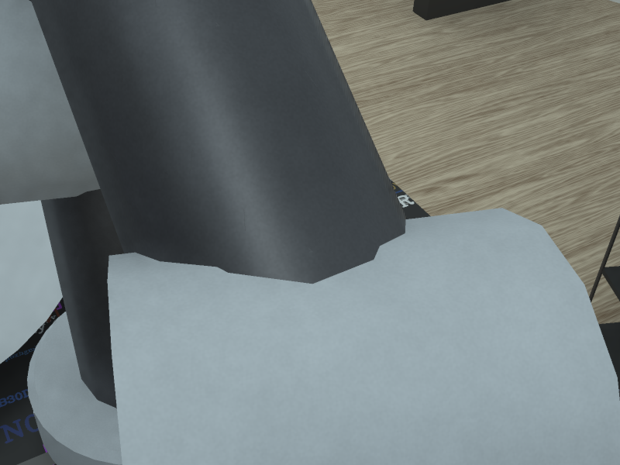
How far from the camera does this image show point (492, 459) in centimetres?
16.0

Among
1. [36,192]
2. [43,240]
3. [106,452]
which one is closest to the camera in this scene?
[36,192]

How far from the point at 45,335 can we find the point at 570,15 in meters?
2.854

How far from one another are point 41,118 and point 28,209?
28.3 cm

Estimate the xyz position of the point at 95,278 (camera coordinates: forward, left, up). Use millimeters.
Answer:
(319, 86, -19)

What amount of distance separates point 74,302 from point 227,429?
0.206 m

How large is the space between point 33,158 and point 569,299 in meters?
0.176

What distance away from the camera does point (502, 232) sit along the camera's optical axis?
0.611 ft

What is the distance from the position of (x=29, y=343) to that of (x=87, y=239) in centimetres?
17.1

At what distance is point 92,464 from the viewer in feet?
1.183

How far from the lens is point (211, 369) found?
0.154 metres

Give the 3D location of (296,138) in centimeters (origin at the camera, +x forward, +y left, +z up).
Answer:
(18.0, 0.3, 2.1)

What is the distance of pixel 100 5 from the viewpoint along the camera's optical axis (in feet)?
0.612

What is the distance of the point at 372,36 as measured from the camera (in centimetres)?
271.2

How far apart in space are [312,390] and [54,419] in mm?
250

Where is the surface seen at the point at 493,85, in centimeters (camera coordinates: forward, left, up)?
(248.2, -57.4, 46.0)

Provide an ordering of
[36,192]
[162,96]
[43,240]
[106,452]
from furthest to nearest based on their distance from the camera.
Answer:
[43,240] → [106,452] → [36,192] → [162,96]

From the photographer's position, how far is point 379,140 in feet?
7.278

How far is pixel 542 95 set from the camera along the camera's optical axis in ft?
8.026

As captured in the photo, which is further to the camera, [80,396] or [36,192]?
[80,396]

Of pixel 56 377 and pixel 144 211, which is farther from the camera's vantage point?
pixel 56 377

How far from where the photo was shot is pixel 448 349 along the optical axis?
16.3 centimetres

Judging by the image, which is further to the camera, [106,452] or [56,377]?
[56,377]
